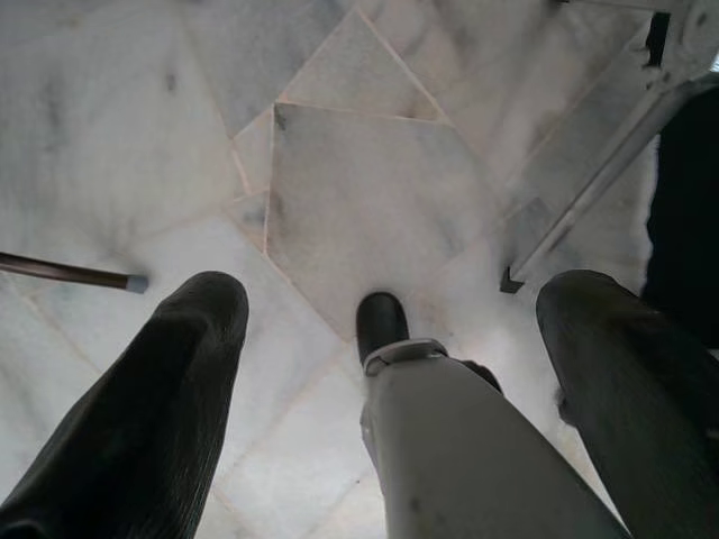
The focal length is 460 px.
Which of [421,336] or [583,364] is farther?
[421,336]

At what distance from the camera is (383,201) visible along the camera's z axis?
0.619 meters

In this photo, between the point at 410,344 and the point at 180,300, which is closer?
the point at 180,300

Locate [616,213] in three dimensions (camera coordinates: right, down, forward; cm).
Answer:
(34.1, -7.3, 61.7)

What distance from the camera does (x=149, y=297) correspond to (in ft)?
2.064

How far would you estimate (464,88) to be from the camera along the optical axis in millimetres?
611

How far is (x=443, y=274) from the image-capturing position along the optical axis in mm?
622

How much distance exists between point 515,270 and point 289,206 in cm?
30.6

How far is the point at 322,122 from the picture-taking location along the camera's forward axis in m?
0.614

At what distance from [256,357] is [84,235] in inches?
11.33

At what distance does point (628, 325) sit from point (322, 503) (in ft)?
2.149

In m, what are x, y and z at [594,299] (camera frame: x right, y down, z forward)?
(0.044, 0.006, 0.086)

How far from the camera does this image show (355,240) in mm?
621

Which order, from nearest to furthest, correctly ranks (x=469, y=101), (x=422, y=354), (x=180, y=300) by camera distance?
(x=180, y=300) < (x=422, y=354) < (x=469, y=101)

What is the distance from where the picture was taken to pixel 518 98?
61.1cm

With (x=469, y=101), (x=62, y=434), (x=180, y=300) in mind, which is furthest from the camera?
(x=469, y=101)

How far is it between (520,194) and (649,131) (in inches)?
10.72

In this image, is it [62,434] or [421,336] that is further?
[421,336]

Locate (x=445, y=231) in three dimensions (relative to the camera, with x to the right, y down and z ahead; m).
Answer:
(0.111, -0.048, 0.620)

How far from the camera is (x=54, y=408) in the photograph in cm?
64.0

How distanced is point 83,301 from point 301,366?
313 millimetres

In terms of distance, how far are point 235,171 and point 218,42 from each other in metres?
0.172

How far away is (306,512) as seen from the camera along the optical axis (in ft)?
2.098
